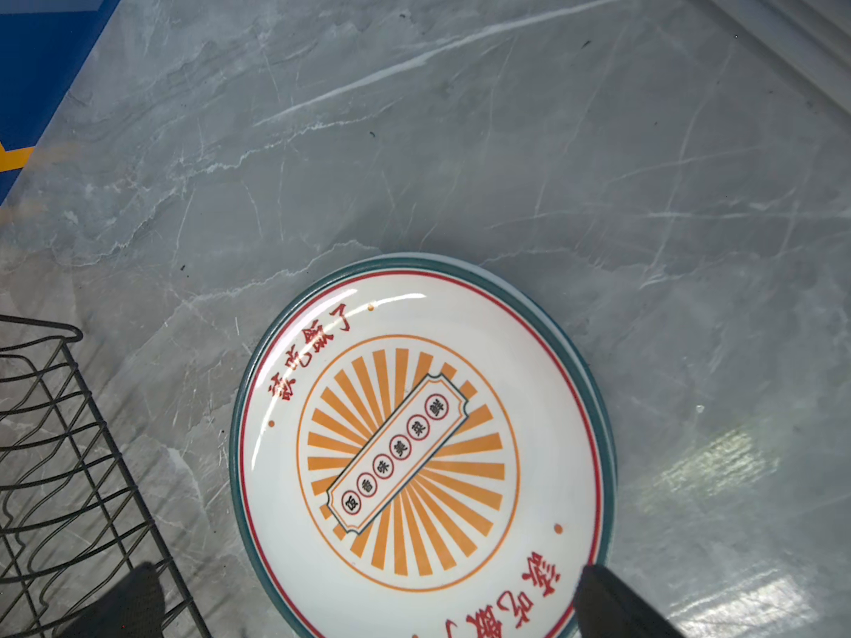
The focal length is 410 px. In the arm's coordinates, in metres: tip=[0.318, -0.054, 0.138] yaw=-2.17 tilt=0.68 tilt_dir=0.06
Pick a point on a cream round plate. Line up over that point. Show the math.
Cream round plate: pixel (422, 451)
Spot straight below the gripper: (465, 485)
Gap right in the image ≈ -0.020 m
Gap up in the image ≈ 0.013 m
Image right, in the arm's axes = (cos(yaw), sin(yaw)) = (cos(-2.17), sin(-2.17)) = (-0.564, -0.826)
Image up, in the arm's axes = (-sin(yaw), cos(yaw)) = (0.826, -0.564)
Move = gap right · image right + gap up · image up = -0.020 · (-0.564, -0.826) + 0.013 · (0.826, -0.564) = (0.022, 0.009) m
Goal = tip + move = (0.318, -0.054) + (0.022, 0.009) = (0.340, -0.045) m
Length of the move = √(0.022² + 0.009²) = 0.024 m
Lined up before moving (within 0.02 m)? 0.024 ≥ 0.02, so no
